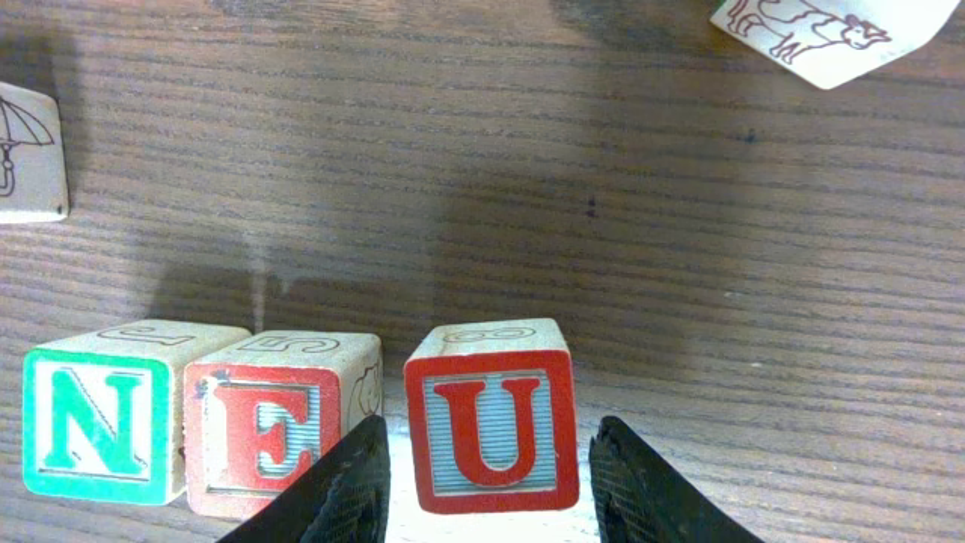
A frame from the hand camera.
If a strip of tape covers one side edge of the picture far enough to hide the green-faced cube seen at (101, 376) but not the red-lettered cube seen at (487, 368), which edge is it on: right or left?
left
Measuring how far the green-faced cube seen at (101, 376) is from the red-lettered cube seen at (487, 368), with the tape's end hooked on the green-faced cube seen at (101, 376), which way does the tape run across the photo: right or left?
right
